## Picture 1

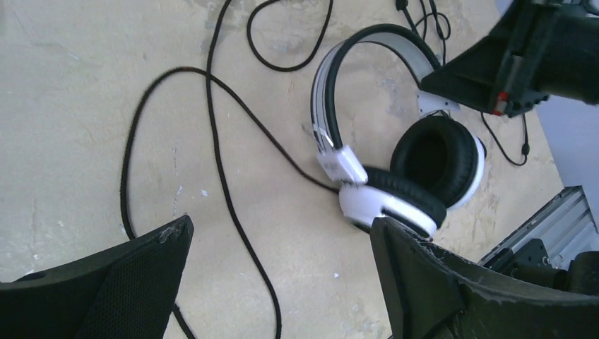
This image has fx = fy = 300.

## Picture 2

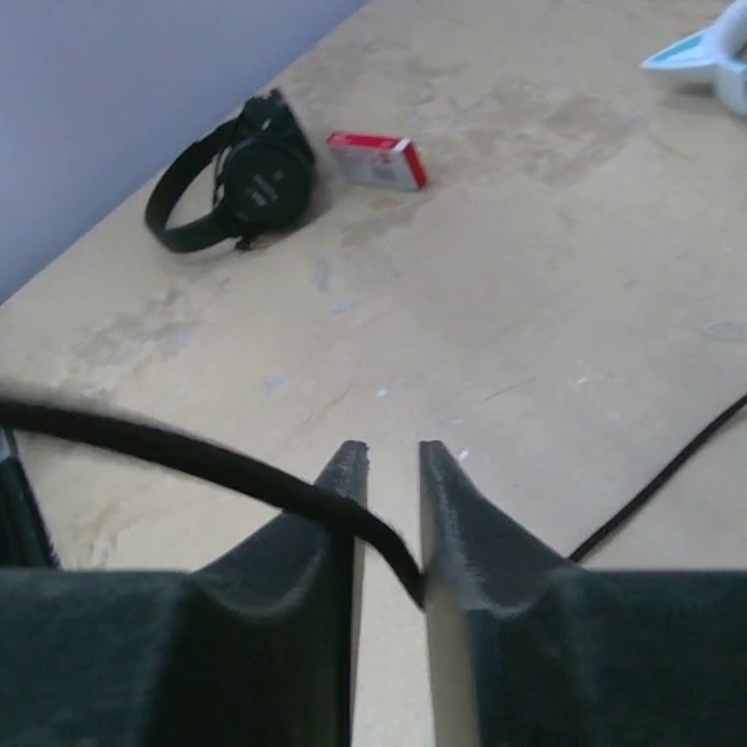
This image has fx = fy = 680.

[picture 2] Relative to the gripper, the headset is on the left.
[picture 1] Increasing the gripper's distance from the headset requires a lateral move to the left.
